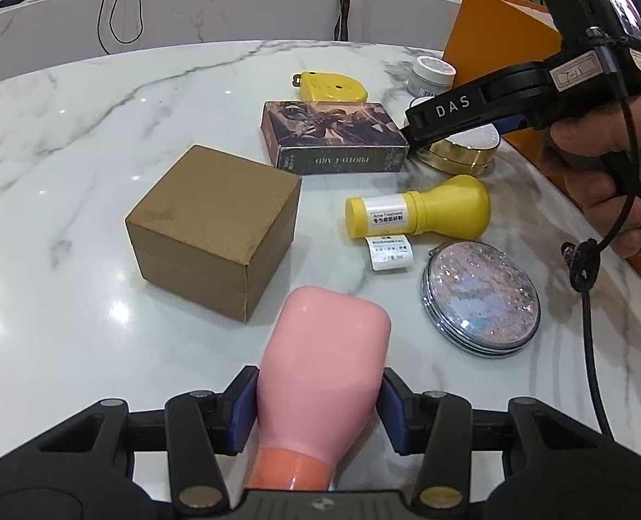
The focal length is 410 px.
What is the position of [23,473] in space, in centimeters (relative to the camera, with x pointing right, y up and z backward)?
(-5.5, -3.8, -5.2)

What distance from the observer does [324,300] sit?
0.137 m

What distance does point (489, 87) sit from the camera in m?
0.186

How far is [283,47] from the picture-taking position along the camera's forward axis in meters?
0.396

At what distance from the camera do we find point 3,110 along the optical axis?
27.8cm

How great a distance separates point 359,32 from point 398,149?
124.7cm

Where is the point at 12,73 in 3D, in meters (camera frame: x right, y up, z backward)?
(-1.028, 0.642, -0.974)

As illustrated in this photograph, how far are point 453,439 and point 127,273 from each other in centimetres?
17.4

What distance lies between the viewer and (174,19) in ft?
3.499

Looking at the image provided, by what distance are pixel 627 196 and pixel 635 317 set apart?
0.430ft

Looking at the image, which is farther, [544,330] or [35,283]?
[544,330]

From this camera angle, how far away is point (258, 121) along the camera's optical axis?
0.295 meters

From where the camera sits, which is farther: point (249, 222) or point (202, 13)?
point (202, 13)

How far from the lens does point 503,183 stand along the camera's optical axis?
0.296 meters

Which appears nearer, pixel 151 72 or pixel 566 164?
pixel 566 164

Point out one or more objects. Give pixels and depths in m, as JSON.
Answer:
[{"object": "pink bottle", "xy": [325, 348], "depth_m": 0.126}]

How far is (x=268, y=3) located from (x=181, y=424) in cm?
134.8

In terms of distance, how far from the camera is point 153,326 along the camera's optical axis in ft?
0.584
